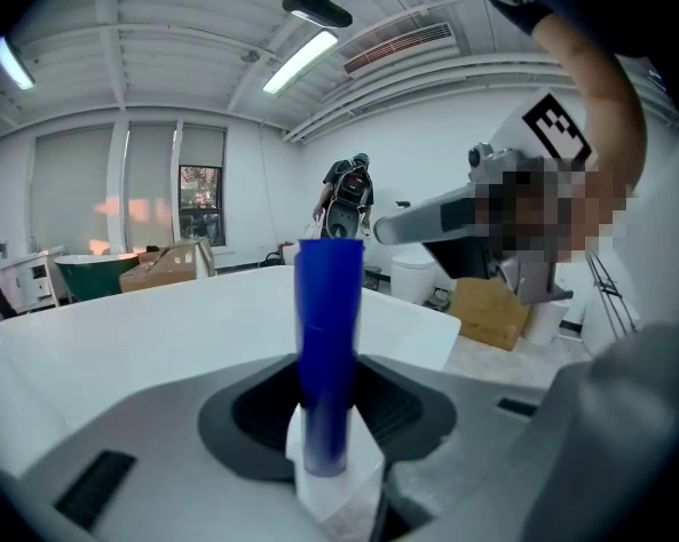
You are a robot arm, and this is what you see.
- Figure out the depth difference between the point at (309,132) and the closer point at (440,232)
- 2.39 m
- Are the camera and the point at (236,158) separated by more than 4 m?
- No
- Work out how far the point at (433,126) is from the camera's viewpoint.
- 1.57 m
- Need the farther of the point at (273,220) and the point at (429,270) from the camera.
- The point at (273,220)
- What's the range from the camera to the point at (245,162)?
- 2.51 m
